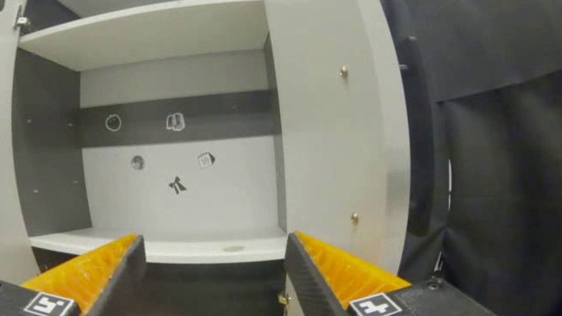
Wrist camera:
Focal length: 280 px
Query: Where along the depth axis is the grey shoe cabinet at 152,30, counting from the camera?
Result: Around 41.3 cm.
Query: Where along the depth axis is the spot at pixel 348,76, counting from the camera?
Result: Around 15.3 cm.
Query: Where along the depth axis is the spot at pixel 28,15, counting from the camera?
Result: Around 29.5 cm.
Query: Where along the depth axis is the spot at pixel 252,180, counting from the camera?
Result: Around 68.5 cm.
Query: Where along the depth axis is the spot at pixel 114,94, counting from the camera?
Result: Around 60.4 cm.
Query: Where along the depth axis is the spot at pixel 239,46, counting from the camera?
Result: Around 57.3 cm.
